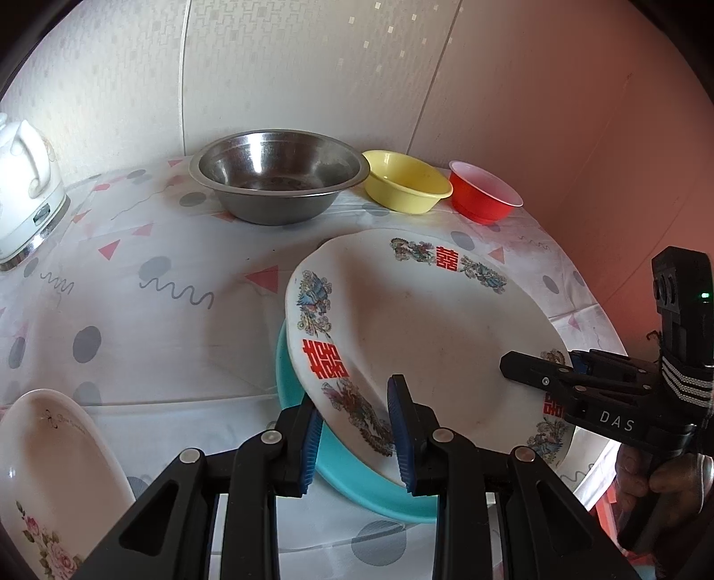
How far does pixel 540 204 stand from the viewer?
712mm

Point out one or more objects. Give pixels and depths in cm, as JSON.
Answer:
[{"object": "teal plate", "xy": [357, 486], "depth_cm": 11.8}, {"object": "dragon-and-phoenix plate", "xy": [428, 338], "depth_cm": 17.9}]

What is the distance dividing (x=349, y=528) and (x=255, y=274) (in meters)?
0.181

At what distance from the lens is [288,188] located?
0.917 feet

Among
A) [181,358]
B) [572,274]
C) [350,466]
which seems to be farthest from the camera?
[572,274]

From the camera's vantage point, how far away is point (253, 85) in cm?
26.5

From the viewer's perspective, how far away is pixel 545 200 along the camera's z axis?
0.704 metres

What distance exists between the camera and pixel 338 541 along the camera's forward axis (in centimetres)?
10.4

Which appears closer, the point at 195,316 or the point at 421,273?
the point at 195,316

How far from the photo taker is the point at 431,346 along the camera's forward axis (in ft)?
0.577

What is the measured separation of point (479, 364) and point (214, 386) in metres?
0.171

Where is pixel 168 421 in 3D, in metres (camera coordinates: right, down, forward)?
(-0.106, 0.062, 0.120)

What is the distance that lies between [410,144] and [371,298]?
41.5 centimetres

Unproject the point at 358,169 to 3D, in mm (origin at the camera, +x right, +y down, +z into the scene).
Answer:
(3, -138, 242)

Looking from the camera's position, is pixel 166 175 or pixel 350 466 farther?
pixel 166 175

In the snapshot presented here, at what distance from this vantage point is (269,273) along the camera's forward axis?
19.9cm

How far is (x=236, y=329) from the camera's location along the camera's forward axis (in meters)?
0.166

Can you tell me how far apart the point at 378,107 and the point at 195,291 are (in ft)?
1.321
